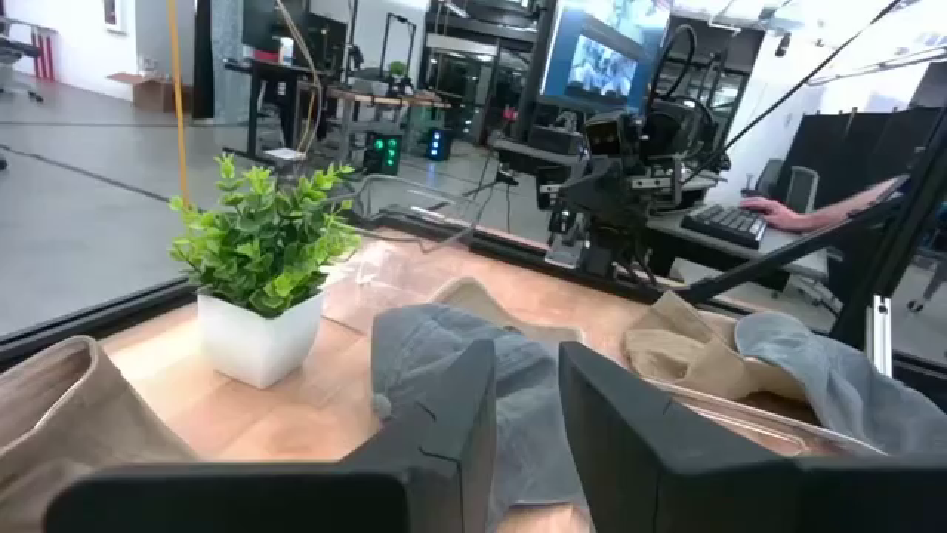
[request] camera frame is x right, y up, z backward. where is the small plant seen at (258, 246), in centimetres?
[reply] [-14.8, 1.7, -32.3]
